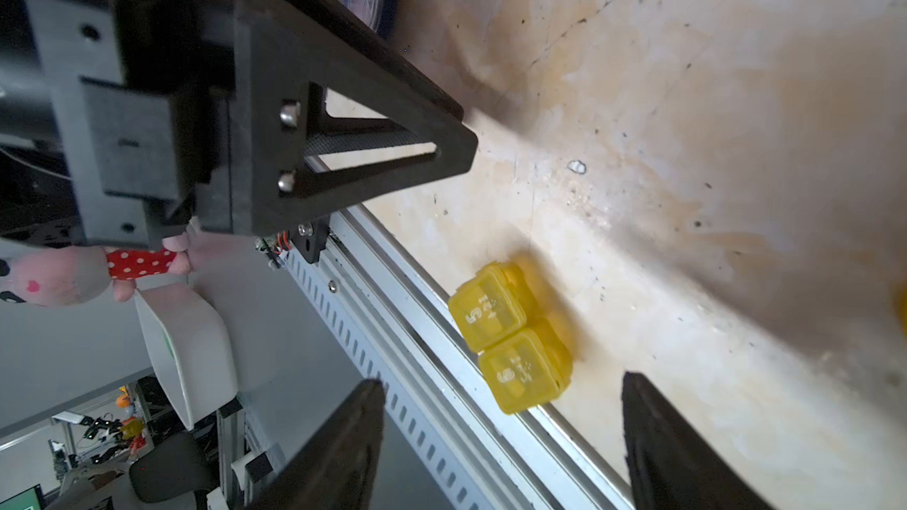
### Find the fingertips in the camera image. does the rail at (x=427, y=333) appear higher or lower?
higher

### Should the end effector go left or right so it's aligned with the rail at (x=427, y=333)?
left

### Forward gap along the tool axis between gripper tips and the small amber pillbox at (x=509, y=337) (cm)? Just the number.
5.3

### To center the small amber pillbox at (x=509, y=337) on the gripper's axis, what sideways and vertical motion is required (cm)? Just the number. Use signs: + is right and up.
[+0.5, -3.0]

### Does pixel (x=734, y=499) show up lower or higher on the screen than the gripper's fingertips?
lower

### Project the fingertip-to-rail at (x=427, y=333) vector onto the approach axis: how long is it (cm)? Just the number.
10.9

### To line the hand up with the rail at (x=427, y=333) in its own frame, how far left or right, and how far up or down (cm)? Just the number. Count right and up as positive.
[-4.7, -8.5]

